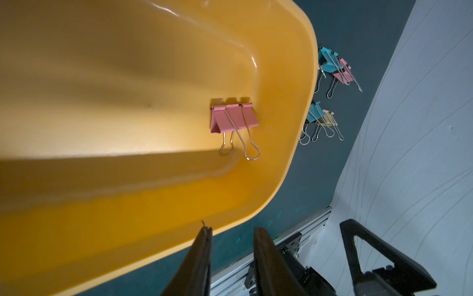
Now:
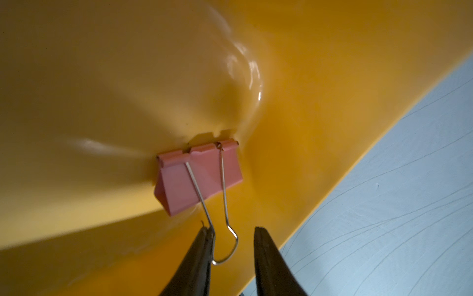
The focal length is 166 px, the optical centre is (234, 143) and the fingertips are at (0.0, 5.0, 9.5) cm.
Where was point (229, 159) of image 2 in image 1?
[248, 112]
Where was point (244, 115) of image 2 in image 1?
[251, 87]
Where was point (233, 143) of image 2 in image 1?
[249, 103]
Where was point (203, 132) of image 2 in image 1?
[231, 97]
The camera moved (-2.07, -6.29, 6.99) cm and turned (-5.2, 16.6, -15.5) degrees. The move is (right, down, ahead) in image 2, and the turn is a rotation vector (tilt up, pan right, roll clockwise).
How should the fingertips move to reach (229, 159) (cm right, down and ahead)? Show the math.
Same point in image 1: (248, 112)
Lens distortion: small
Without the rotation = (248, 112) rotated by (5.2, -16.6, 15.5) degrees = (210, 94)
Shift in y = 94 − 159 = -65 px
Pixels from centre = 94 − 143 = -49 px
Depth = (focal length × move down − pixels from centre × move ahead) / shift = (166 × (-6.29) − (-49) × 6.99) / (-65) = (-1044.14 − (-342.51)) / (-65) = -701.63 / (-65) = 10.8 cm
Right of the camera = (x − centre x) × depth / focal length = (229 − 234) × 10.8 / 166 = -0.3 cm
Down from the camera = (y − centre y) × depth / focal length = (159 − 143) × 10.8 / 166 = 1.0 cm
Offset = (right, down, depth) − fingertips = (-0.3, 1.0, 10.8) − (0.0, 5.0, 9.5) = (-0.3, -4.0, 1.3) cm
Between the fingers? no
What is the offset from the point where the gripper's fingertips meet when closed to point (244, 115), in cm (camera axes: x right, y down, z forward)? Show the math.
Same point in image 1: (251, 87)
Lens distortion: small, but non-square pixels can throw off triangulation
Depth ≈ 10.1 cm
Right of the camera = (x − centre x) × depth / focal length = (244 − 234) × 10.1 / 166 = 0.6 cm
Down from the camera = (y − centre y) × depth / focal length = (115 − 143) × 10.1 / 166 = -1.7 cm
Offset = (right, down, depth) − fingertips = (0.6, -1.7, 10.1) − (0.0, 5.0, 9.5) = (0.6, -6.7, 0.6) cm
Between the fingers? no
